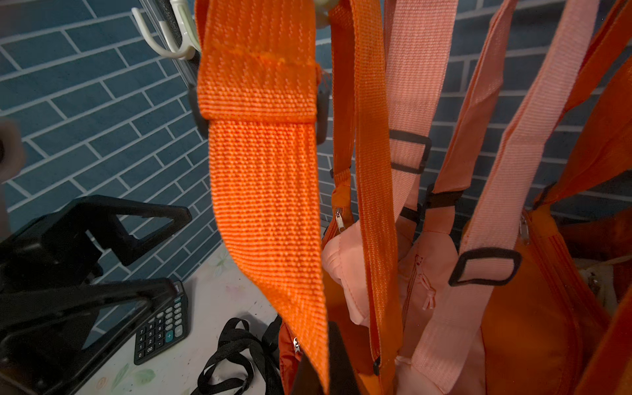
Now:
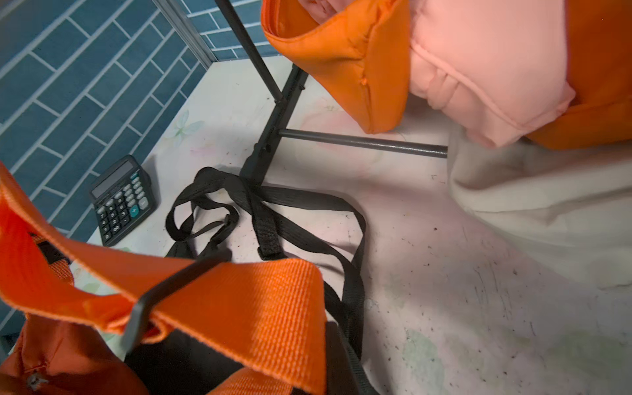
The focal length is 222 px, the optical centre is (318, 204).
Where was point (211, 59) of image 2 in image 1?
hidden
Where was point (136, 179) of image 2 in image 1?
[179, 304]
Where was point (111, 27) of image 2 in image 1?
[199, 185]
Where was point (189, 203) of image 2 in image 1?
[214, 343]
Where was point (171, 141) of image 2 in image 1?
[212, 269]
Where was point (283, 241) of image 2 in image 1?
out of view
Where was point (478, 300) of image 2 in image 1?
out of view
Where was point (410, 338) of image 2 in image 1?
out of view
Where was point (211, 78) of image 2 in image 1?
hidden
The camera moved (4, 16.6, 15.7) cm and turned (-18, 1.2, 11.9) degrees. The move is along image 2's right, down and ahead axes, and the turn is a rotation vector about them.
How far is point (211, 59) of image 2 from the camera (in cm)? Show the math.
Same point in image 1: hidden, so can't triangulate
Estimated depth ≈ 62.8 cm
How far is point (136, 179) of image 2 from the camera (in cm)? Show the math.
Same point in image 1: (179, 304)
Lens distortion: small, but non-square pixels can throw off triangulation
Estimated depth ≈ 44.0 cm
